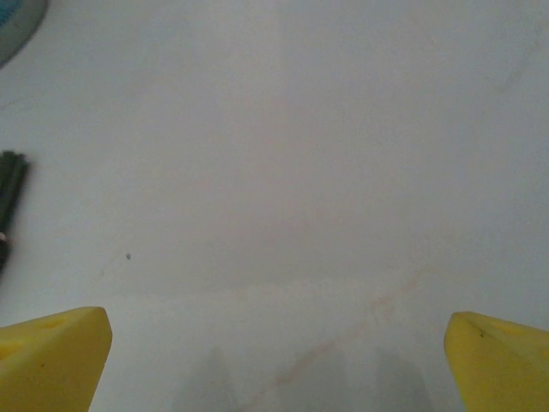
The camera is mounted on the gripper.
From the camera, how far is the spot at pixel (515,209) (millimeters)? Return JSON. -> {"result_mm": 159}
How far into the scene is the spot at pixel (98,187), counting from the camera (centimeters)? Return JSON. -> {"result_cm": 18.8}
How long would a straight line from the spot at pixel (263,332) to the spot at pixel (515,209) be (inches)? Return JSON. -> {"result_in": 5.2}
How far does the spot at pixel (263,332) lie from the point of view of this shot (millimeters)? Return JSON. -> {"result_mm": 145}
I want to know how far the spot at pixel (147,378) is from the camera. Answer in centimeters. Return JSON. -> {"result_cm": 14.1}
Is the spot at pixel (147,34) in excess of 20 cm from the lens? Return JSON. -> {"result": true}
